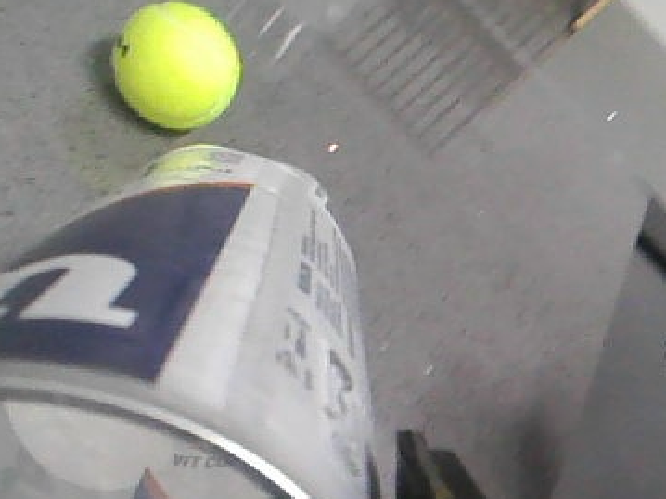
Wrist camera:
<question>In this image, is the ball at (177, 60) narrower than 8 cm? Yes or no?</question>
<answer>Yes.</answer>
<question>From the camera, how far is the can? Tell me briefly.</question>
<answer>From the viewpoint of this photo, the can is 10.4 cm away.</answer>
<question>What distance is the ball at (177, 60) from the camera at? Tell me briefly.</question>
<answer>Relative to the camera, the ball at (177, 60) sits at a depth of 45.8 cm.</answer>
